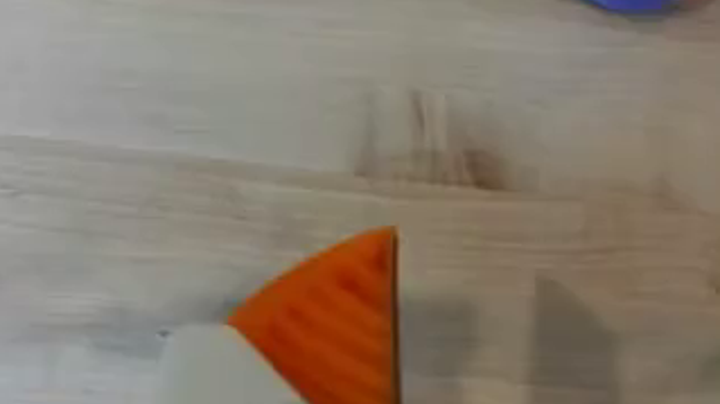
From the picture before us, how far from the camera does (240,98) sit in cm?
41.8

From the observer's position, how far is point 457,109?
42.2 centimetres

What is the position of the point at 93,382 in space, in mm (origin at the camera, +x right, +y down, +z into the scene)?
(-129, 88, 398)

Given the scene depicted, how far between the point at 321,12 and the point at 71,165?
0.479 feet

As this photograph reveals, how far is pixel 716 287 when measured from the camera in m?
0.42

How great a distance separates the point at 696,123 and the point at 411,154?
15.0 centimetres

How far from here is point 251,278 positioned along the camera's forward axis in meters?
0.41

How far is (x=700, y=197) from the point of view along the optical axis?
42.2 cm

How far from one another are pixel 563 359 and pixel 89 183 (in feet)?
0.83

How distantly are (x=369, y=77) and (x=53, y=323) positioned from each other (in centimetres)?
19.7

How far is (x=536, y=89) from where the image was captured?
16.73 inches

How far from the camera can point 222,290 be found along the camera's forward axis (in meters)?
0.41

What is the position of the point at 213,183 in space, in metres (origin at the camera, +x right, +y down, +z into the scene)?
(-0.073, -0.009, 0.412)

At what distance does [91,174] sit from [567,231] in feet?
0.79

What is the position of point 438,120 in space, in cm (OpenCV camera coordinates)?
(4.1, -4.1, 42.1)

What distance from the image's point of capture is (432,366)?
1.329 ft

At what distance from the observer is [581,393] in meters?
0.41

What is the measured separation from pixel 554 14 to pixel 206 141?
189 mm
